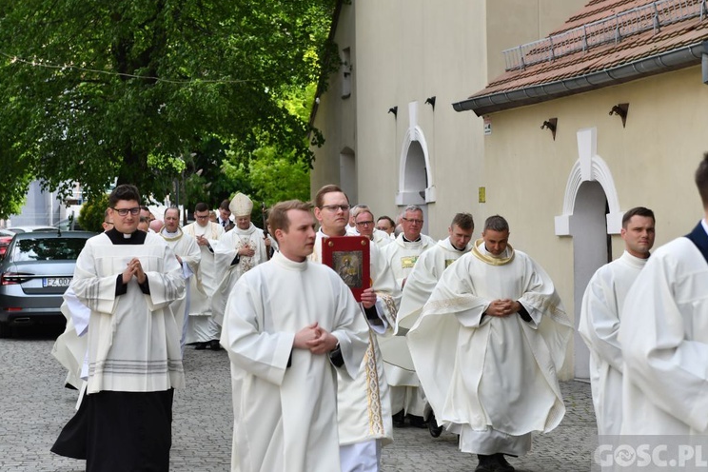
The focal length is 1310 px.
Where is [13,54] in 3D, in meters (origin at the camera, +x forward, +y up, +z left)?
(27.02, 3.74, 7.02)

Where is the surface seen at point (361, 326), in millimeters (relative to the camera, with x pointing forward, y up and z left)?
(6797, -472, -37)

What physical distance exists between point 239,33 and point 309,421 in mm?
21867

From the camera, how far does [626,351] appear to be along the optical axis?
4.74 meters

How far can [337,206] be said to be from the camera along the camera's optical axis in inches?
330

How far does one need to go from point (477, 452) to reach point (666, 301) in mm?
5177

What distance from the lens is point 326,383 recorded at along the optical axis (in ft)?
21.6

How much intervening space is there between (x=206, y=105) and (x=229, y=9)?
14.9ft

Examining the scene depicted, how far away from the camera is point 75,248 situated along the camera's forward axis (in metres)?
20.8

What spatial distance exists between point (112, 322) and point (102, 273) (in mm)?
340

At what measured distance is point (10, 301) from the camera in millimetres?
19734

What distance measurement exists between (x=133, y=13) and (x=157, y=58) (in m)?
1.58

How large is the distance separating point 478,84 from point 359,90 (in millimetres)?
10388

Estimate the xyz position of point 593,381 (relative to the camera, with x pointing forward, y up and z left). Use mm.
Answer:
(8094, -897, -1480)

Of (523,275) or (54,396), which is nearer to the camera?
(523,275)

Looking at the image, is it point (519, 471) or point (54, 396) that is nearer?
point (519, 471)

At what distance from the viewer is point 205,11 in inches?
1121

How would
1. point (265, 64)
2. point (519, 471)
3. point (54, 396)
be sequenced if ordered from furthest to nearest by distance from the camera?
1. point (265, 64)
2. point (54, 396)
3. point (519, 471)

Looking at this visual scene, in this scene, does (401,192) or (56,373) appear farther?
(401,192)

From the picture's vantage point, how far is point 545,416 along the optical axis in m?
9.80

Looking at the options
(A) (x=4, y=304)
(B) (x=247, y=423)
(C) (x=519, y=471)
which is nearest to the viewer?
(B) (x=247, y=423)

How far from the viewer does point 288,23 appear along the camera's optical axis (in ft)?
98.1

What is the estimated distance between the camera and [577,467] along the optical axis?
9562mm
